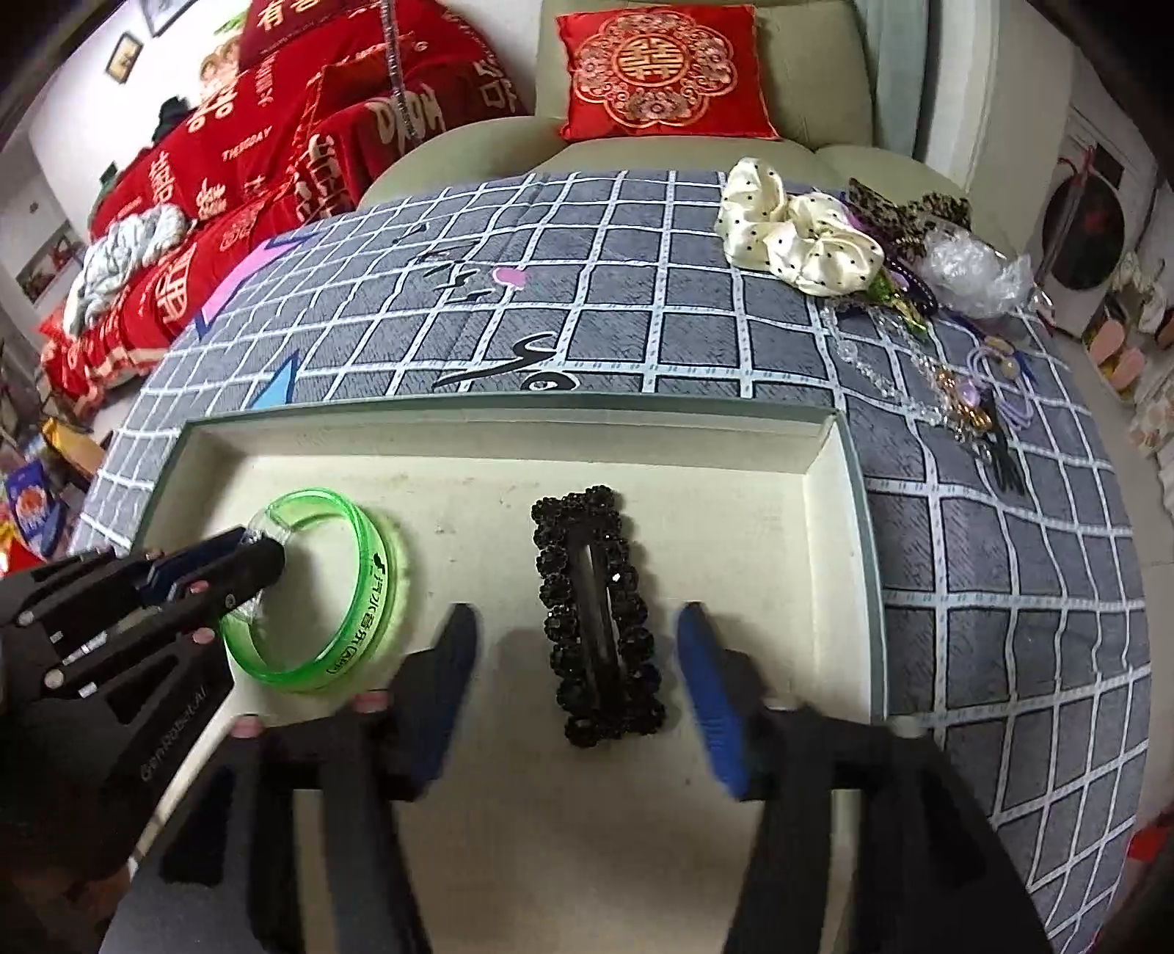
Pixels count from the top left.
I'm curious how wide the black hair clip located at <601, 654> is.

Just about 30mm.

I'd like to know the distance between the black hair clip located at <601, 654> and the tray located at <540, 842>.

I get 60mm.

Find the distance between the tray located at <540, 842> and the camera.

The camera is 101mm from the tray located at <540, 842>.

